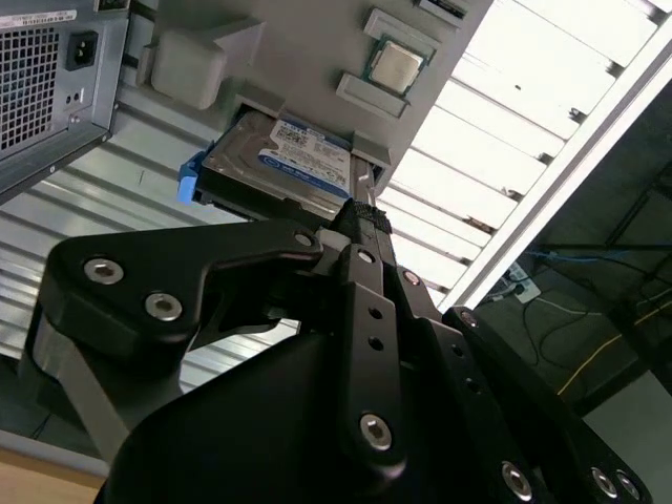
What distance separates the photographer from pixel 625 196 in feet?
4.02

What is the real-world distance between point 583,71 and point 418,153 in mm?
139

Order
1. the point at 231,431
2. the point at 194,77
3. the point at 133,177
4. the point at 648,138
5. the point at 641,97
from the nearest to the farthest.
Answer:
the point at 231,431 → the point at 194,77 → the point at 641,97 → the point at 133,177 → the point at 648,138

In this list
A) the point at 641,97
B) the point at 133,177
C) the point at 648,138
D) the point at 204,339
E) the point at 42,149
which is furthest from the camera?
the point at 648,138

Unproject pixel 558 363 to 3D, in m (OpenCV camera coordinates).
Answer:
(0.866, 0.440, 1.598)

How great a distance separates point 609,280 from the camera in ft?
4.48

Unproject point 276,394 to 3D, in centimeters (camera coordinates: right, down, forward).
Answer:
(-1.0, 2.5, 7.1)

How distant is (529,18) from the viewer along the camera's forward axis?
303mm

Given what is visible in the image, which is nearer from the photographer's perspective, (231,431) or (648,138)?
(231,431)

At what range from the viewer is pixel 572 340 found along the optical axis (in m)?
1.54

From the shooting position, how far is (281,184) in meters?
0.23

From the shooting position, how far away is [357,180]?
0.930 feet

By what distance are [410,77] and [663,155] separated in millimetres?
1218

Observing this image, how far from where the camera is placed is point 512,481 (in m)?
0.06

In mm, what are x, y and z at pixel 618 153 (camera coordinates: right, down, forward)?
(805, -272, 1165)

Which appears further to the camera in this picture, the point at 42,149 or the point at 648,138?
the point at 648,138

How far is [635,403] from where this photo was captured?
5.089ft

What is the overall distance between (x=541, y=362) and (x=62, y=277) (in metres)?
1.80

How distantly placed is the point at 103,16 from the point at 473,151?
29.4 cm

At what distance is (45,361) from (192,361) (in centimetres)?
46.9

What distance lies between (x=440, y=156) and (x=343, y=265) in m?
0.28

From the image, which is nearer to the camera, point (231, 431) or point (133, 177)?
point (231, 431)

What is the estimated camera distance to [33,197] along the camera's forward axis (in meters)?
0.40
